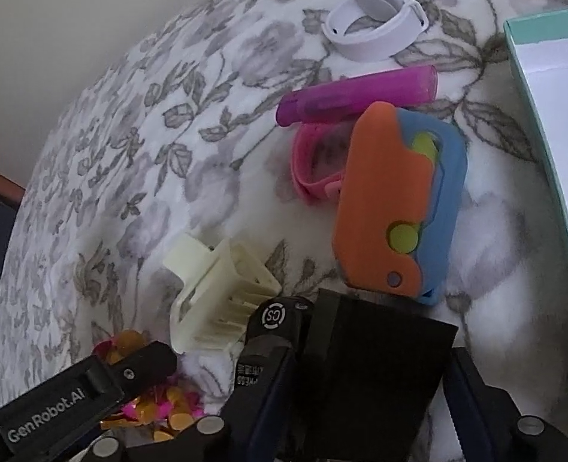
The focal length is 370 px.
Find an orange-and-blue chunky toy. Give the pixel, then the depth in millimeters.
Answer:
(395, 202), 122 millimeters

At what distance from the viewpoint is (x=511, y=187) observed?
12.3 centimetres

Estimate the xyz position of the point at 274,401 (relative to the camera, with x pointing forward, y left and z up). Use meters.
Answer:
(0.092, 0.004, -0.045)

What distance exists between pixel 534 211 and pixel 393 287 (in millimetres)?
62

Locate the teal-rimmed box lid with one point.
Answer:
(551, 172)

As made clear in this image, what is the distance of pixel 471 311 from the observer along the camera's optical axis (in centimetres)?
11.7

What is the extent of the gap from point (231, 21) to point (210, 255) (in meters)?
0.27

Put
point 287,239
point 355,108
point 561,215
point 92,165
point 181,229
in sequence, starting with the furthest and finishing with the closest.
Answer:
point 92,165
point 181,229
point 287,239
point 355,108
point 561,215

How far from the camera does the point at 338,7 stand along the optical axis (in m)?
0.20

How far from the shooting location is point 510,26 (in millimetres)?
115

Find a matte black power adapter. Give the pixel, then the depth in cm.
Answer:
(371, 382), 10.0 cm

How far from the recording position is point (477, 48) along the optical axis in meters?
0.15

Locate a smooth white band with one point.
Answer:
(377, 22)

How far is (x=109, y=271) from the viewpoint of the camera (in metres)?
0.28

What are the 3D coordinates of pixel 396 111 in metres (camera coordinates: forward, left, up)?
(0.127, -0.040, 0.045)

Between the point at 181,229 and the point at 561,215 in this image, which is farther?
the point at 181,229

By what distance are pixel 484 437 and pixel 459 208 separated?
9.2 centimetres

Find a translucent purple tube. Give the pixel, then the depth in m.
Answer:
(359, 94), 0.150 m

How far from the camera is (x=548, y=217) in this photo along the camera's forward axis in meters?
0.11

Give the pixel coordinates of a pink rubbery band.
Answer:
(304, 172)

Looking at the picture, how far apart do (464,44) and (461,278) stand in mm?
126

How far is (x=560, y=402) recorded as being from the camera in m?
0.09

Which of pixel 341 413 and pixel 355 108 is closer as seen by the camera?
pixel 341 413
